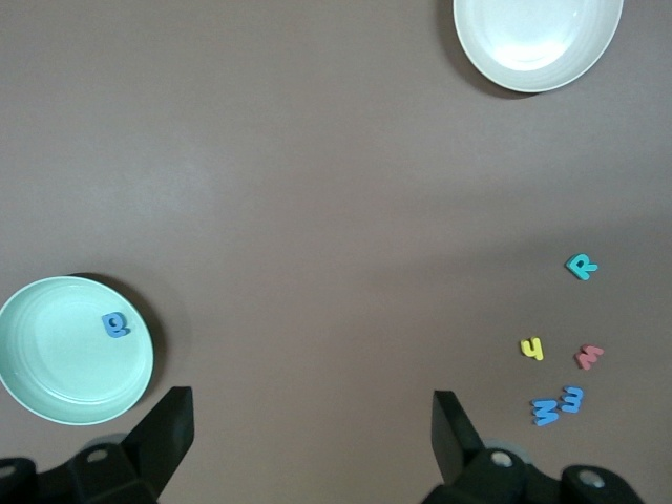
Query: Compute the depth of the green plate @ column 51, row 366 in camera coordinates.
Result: 53.4 centimetres
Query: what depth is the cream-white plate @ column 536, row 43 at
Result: 49.0 centimetres
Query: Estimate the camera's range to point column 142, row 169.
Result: 50.3 centimetres
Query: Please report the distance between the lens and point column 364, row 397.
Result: 56.3 centimetres
